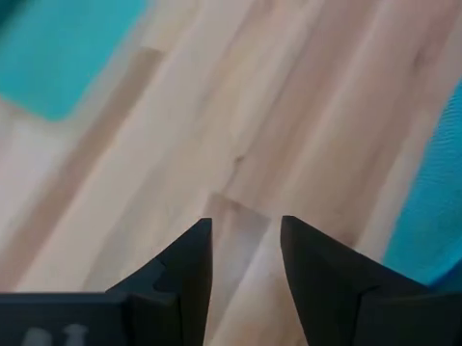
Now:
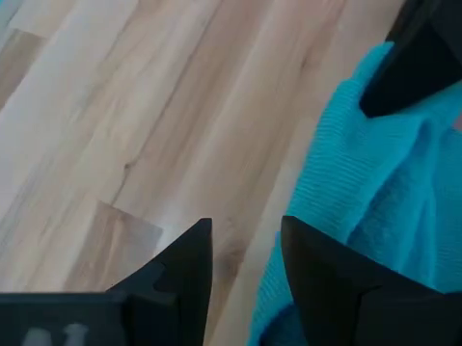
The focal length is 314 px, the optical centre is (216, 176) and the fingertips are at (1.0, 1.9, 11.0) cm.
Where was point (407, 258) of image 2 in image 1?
out of view
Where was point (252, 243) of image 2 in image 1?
[363, 235]
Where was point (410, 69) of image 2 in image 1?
out of view
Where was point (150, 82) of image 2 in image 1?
[260, 83]
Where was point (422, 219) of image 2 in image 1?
out of view
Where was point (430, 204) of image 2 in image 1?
out of view
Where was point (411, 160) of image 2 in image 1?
out of view
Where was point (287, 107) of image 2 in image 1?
[400, 102]
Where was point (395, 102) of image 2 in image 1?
out of view
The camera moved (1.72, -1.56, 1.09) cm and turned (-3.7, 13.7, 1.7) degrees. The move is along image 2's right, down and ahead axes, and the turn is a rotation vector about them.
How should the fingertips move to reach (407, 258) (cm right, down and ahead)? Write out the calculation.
Same point in image 1: out of view, so can't triangulate
Depth by eye ≈ 13.4 cm
Right of the camera ≈ 8.3 cm
Down from the camera ≈ 3.6 cm
Offset = (right, down, depth) − fingertips = (8.3, 3.6, 13.4) − (1.0, 1.9, 11.0) = (7.3, 1.7, 2.4) cm
Between the fingers? no
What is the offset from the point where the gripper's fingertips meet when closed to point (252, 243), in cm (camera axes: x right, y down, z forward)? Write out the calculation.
Same point in image 1: (363, 235)
Lens distortion: small
Corrected for the turn = (363, 235) rotated by (3.7, -13.7, -1.7) degrees = (280, 208)
Shift in y = 208 − 243 = -35 px
Pixels from centre = 208 − 176 = 32 px
Depth = (focal length × move down − pixels from centre × move ahead) / shift = (314 × (-1.56) − 32 × 1.09) / (-35) = (-489.84 − 34.88) / (-35) = -524.72 / (-35) = 15.0 cm
Right of the camera = (x − centre x) × depth / focal length = (252 − 216) × 15.0 / 314 = 1.7 cm
Down from the camera = (y − centre y) × depth / focal length = (243 − 176) × 15.0 / 314 = 3.2 cm
Offset = (right, down, depth) − fingertips = (1.7, 3.2, 15.0) − (1.0, 1.9, 11.0) = (0.7, 1.3, 4.0) cm
Between the fingers? no
